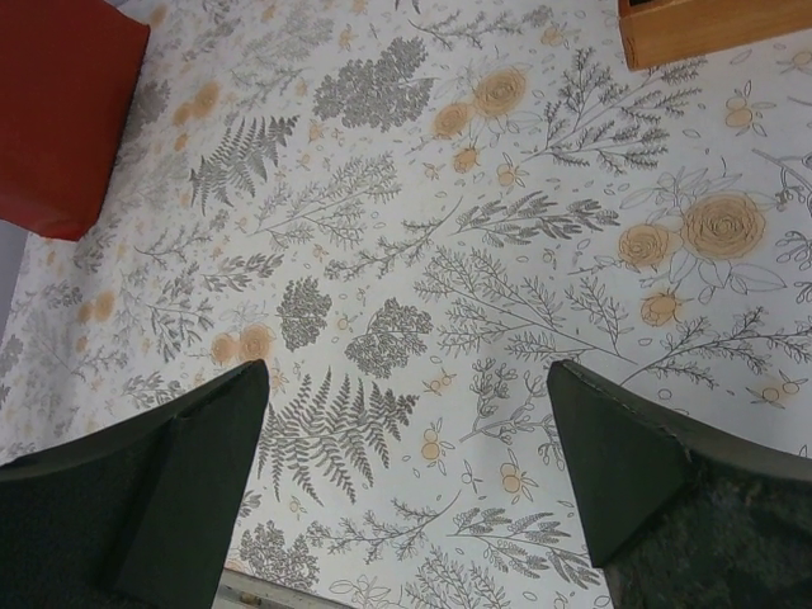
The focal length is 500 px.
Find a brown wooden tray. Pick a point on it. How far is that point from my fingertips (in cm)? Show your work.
Where the fingertips would meet: pixel (408, 372), depth ≈ 14.9 cm
Brown wooden tray: pixel (661, 31), depth ≈ 28.3 cm
Ahead = object depth - fingertip depth = 28.3 - 14.9 = 13.4 cm
Right of the fingertips ≈ 14.6 cm
Down from the fingertips ≈ -18.0 cm
Total distance = √(ahead² + right² + down²) = √(13.4² + 14.6² + (-18.0)²) = 26.8 cm
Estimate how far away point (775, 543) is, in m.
0.06
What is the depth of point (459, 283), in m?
0.35
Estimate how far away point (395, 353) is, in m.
0.36
